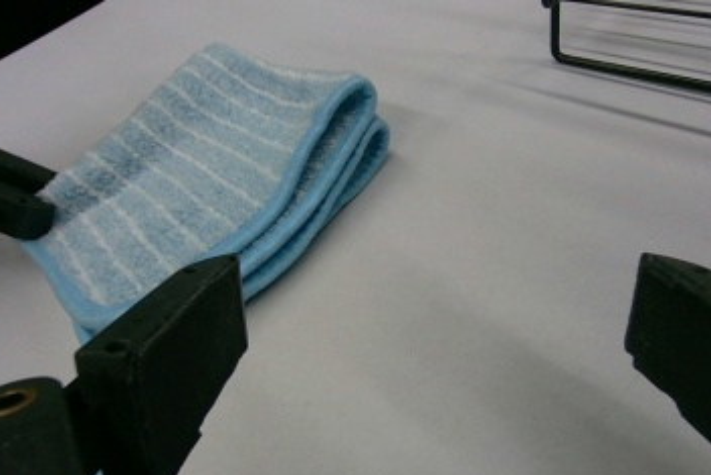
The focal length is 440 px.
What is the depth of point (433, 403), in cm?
13.9
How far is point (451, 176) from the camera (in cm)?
19.6
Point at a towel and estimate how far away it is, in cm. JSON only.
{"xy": [245, 152], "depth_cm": 21.0}
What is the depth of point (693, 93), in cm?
19.1
